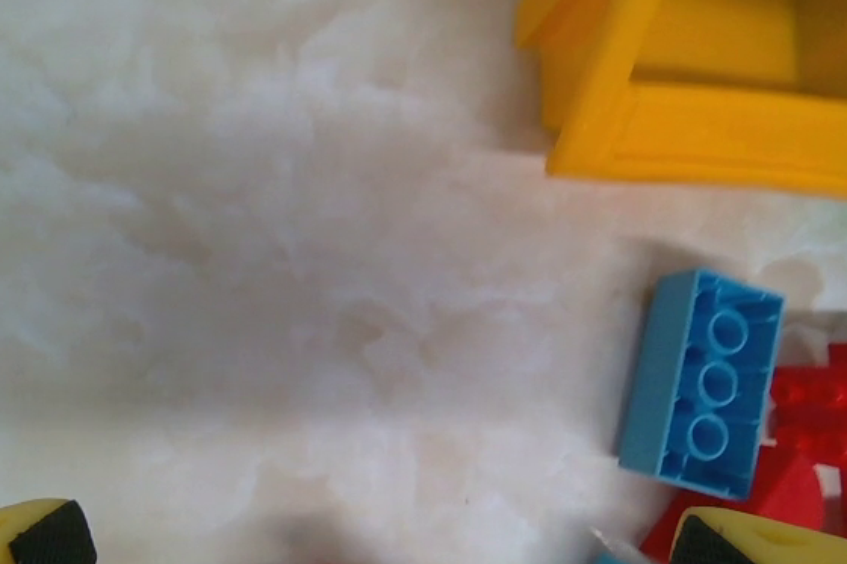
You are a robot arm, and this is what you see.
Check: the blue brick near (702, 380) lies to the left of the end effector?

No

Would the hand remain short of the blue brick near (702, 380) following a 5 in forward move along its axis?

No

